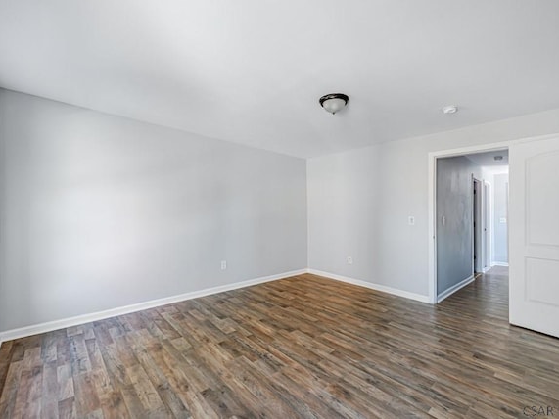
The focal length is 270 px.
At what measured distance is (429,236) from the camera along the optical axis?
3898 millimetres

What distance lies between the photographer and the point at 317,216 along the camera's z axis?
18.2 feet

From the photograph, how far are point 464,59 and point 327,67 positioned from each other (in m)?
0.99

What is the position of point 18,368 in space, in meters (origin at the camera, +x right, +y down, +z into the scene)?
(-2.21, 1.34, 2.21)

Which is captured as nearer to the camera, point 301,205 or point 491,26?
point 491,26

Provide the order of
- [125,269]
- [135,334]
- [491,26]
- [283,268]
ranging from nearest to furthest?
[491,26] → [135,334] → [125,269] → [283,268]

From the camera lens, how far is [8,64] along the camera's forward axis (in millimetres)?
2213

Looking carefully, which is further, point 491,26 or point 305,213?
point 305,213

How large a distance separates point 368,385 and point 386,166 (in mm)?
3264

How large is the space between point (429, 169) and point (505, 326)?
209 centimetres

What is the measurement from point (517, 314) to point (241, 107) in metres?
3.95

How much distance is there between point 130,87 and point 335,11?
2.04 meters

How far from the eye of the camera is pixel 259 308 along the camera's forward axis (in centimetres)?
361

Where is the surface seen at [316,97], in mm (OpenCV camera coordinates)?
(369, -1127, 2716)

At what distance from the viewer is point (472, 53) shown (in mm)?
1951

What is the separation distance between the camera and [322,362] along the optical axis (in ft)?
7.72

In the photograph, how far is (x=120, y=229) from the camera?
3.35m

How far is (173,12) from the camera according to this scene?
5.20 ft

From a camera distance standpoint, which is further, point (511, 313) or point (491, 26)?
point (511, 313)

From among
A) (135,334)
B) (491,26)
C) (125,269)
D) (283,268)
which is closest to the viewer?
(491,26)

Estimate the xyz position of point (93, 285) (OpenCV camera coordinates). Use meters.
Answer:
(-2.22, 0.91, 3.15)

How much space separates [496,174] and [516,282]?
4855 mm

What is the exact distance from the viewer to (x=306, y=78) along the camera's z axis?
7.68ft
